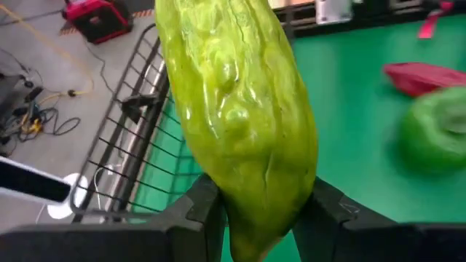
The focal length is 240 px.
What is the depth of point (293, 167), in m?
0.070
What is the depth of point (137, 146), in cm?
39.7
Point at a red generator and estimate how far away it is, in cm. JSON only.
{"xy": [100, 17], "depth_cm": 241.5}
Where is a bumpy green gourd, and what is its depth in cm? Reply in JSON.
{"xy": [238, 88], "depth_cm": 6.8}
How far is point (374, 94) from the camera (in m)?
0.320
